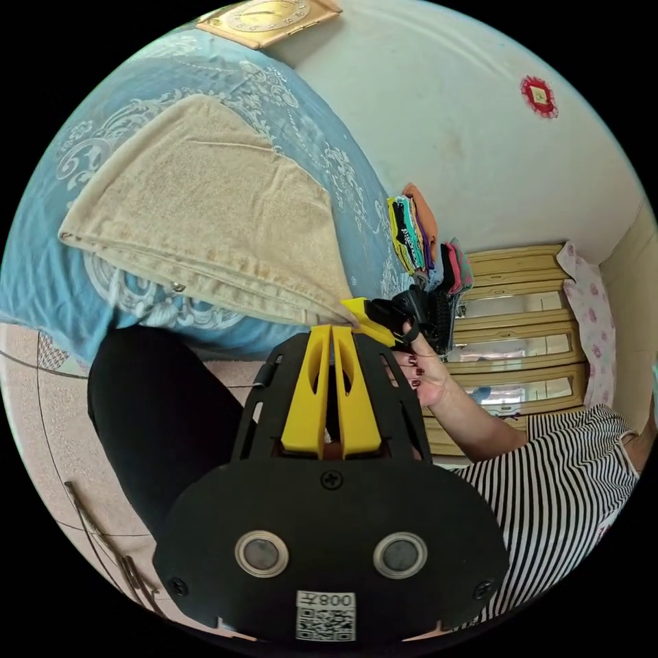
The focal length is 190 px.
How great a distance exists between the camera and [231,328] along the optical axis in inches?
11.03

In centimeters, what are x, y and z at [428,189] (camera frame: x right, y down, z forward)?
(80.1, -121.8, 120.4)

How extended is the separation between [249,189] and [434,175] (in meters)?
1.587

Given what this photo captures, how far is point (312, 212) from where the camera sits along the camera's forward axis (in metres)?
0.399

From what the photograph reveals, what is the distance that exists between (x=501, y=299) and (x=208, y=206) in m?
2.671

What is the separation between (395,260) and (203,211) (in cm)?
119.6

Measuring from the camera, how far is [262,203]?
282mm

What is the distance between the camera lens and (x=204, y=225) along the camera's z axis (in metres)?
0.194

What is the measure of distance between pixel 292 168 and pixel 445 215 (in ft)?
5.875

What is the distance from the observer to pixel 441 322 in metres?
1.490

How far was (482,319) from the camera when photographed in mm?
1829

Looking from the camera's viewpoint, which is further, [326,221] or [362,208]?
[362,208]

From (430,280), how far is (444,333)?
19.97 inches

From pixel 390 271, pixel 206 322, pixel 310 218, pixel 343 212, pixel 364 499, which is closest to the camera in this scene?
pixel 364 499

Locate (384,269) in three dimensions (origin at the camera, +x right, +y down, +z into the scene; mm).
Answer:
(269, -349, 948)

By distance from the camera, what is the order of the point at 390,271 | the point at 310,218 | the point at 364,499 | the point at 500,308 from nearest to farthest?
1. the point at 364,499
2. the point at 310,218
3. the point at 390,271
4. the point at 500,308

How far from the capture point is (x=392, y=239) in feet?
3.972

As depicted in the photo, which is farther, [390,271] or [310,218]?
[390,271]

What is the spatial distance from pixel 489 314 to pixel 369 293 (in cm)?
199.5

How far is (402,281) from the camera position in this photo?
1244 mm

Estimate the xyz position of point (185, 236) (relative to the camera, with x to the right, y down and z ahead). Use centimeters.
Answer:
(-17.6, -11.8, 17.0)

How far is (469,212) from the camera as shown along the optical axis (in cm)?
132.6

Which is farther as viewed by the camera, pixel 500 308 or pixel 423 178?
pixel 500 308
